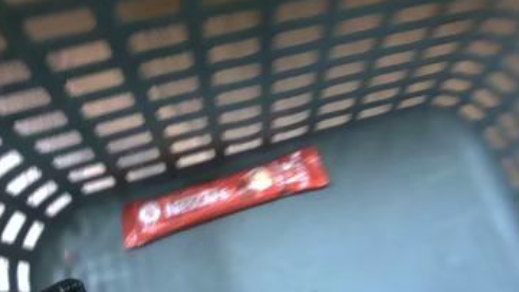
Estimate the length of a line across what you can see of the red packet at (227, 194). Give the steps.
Actual size ~ 15.4 cm
Opposite edges: (123, 228), (322, 164)
Size in pixels = sqrt((322 - 123)**2 + (228 - 164)**2) = 209 px
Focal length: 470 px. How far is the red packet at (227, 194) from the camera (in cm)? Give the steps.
Distance = focal length * actual size / size in pixels = 470 * 15.4 / 209 = 34.6 cm
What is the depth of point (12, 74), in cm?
20.4
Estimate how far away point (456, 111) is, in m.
0.390
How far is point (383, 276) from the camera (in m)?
0.349
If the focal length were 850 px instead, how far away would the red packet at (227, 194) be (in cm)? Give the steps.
Distance = focal length * actual size / size in pixels = 850 * 15.4 / 209 = 62.6 cm
